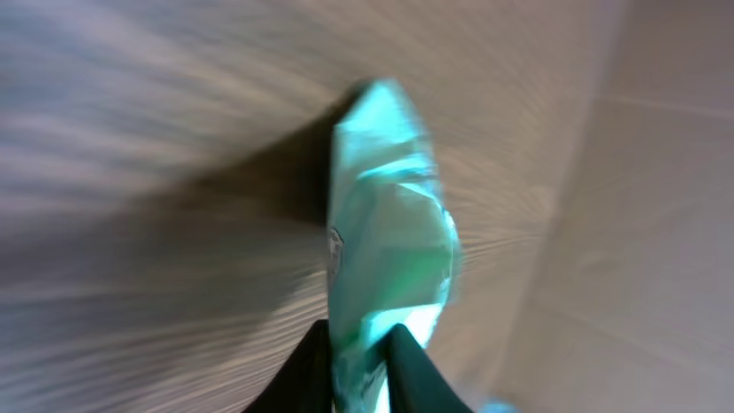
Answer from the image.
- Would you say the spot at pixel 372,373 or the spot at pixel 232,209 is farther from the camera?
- the spot at pixel 232,209
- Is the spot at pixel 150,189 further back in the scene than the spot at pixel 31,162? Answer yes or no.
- yes
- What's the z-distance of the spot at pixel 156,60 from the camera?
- 10 centimeters
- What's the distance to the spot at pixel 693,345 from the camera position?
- 49 centimeters
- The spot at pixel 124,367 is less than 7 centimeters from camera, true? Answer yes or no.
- no
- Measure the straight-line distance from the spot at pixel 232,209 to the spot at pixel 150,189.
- 3 centimeters
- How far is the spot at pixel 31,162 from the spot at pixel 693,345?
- 69 centimeters
